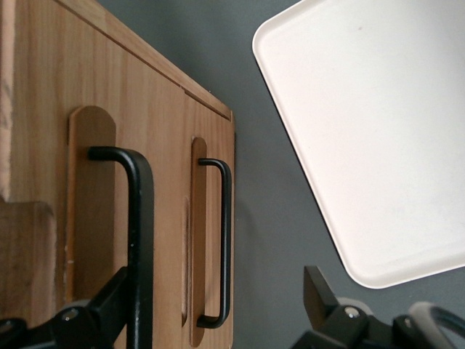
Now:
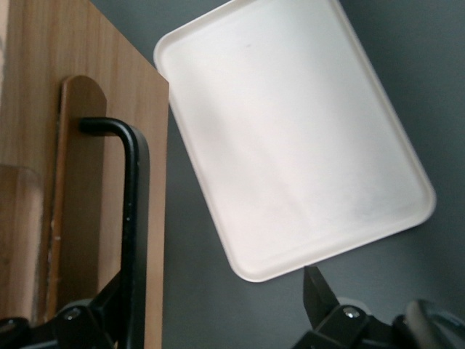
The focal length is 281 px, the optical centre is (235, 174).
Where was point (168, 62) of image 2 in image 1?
[267, 52]
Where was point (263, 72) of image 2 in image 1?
[379, 57]
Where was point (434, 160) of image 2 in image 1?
out of view
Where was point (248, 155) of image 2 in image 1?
[363, 151]
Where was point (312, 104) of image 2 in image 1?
[441, 92]
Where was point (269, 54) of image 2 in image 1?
[387, 37]
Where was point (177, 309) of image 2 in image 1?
[284, 312]
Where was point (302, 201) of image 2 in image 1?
[428, 201]
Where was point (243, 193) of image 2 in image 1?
[357, 193]
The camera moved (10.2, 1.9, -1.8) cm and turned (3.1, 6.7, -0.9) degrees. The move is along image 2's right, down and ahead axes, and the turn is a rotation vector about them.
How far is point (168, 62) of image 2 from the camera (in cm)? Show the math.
In image 1: (267, 52)
Lens distortion: small
Corrected for the turn = (267, 52) rotated by (-3.1, -6.7, 0.9) degrees = (235, 71)
Parallax in x = 235 - 168 = 67 px
Pixels from centre = 235 - 235 = 0 px
Depth = (focal length × move right - pixels from centre × move ahead) / parallax = (281 × 10.2 - 0 × (-1.8)) / 67 = (2866.2 - 0) / 67 = 2866.2 / 67 = 42.8 cm
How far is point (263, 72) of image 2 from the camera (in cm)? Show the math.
In image 1: (379, 57)
Lens distortion: small
Corrected for the turn = (379, 57) rotated by (-3.1, -6.7, 0.9) degrees = (339, 82)
Parallax in x = 339 - 263 = 76 px
Pixels from centre = 339 - 235 = 104 px
Depth = (focal length × move right - pixels from centre × move ahead) / parallax = (281 × 10.2 - 104 × (-1.8)) / 76 = (2866.2 - (-187.2)) / 76 = 3053.4 / 76 = 40.2 cm
